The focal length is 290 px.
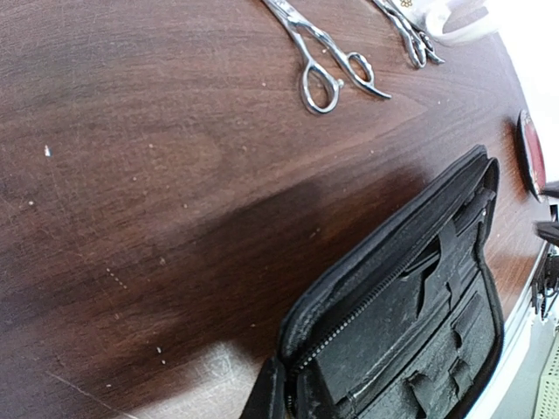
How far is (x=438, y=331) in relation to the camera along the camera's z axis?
0.186 metres

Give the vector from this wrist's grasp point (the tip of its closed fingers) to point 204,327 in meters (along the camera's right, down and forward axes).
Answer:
(-0.036, -0.006, 0.024)

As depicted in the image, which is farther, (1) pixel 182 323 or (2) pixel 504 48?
(2) pixel 504 48

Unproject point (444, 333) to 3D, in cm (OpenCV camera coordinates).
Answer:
(11.9, 8.8, 18.9)

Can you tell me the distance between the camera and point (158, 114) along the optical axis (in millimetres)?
113

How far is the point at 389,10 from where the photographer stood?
0.660ft

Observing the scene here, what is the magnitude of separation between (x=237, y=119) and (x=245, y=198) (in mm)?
38

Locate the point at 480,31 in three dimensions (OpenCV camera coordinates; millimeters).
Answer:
(146, -140, 157)

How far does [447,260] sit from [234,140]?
161 mm

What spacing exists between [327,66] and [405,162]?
8.4 cm

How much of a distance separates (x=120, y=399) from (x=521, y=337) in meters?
0.497

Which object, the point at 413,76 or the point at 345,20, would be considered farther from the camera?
the point at 413,76

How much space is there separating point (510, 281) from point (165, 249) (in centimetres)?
38.6

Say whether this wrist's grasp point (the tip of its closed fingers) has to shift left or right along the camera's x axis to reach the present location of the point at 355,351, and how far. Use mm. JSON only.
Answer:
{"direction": "right", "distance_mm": 34}

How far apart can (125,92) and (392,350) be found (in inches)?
7.78

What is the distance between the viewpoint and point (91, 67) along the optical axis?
0.321 ft

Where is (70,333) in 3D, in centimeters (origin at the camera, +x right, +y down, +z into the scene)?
(-8.6, 4.6, 8.9)

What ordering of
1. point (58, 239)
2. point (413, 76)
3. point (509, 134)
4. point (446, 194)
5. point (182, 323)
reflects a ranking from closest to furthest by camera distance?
point (58, 239), point (182, 323), point (446, 194), point (413, 76), point (509, 134)

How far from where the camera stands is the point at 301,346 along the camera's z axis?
3.63 inches

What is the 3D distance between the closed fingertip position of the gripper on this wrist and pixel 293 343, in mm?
12

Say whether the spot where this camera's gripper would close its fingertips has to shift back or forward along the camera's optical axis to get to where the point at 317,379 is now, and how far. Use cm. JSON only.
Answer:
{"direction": "back", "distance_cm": 1.7}

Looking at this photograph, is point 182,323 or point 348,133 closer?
point 182,323

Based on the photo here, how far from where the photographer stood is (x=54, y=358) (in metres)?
0.083

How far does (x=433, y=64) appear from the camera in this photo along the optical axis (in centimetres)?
23.3

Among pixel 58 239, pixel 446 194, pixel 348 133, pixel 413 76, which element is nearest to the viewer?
pixel 58 239

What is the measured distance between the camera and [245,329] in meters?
0.126

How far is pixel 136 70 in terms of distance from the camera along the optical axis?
4.27 inches
